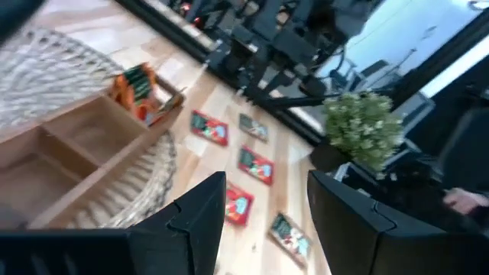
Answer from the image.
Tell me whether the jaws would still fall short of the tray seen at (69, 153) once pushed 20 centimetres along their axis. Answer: No.
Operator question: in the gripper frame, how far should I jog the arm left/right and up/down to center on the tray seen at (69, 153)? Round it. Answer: Left by 17 centimetres, down by 3 centimetres.
